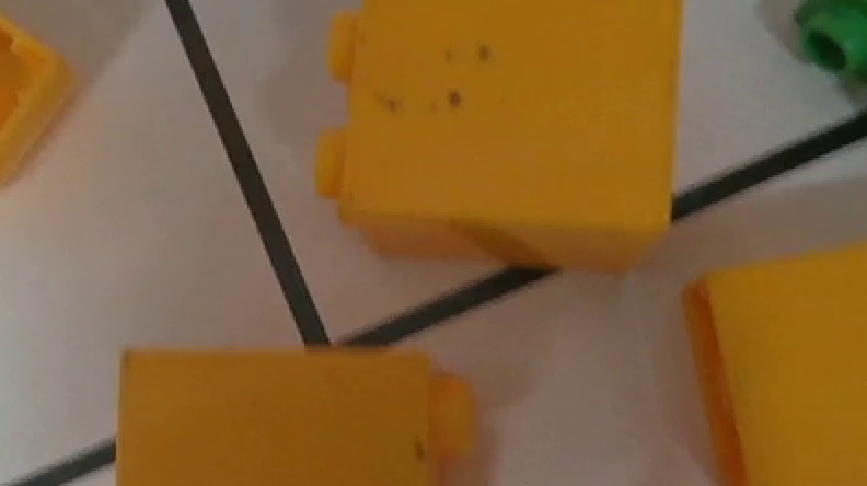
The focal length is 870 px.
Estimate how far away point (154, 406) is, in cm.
10.7
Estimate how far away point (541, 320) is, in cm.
13.1
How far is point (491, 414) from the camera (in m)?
0.130
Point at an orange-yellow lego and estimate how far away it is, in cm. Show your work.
Pixel: (506, 139)
Opposite edges: (349, 99), (674, 121)
Apparent span = √((674 − 349)² + (121 − 99)²) = 326 px
True span ≈ 3.8 cm
Distance = focal length × true span / apparent span = 870 × 3.8 / 326 = 10.1 cm
